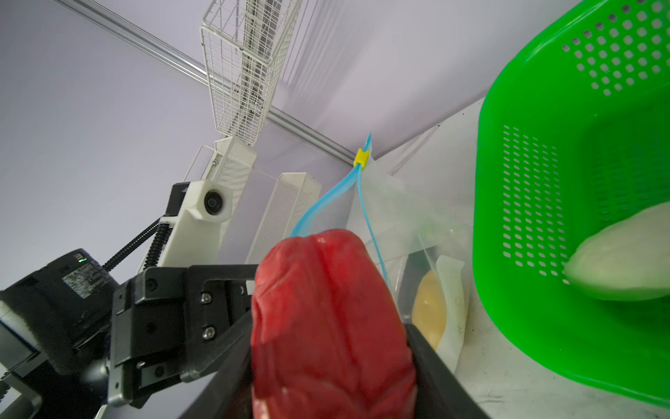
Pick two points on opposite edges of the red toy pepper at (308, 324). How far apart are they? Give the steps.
Actual size ≈ 4.6 cm
Edge pixels: (253, 324), (401, 324)
Size in the image = 401 − 253 = 148 px
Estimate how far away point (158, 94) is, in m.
0.591
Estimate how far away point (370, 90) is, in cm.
50.5
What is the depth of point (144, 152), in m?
0.562
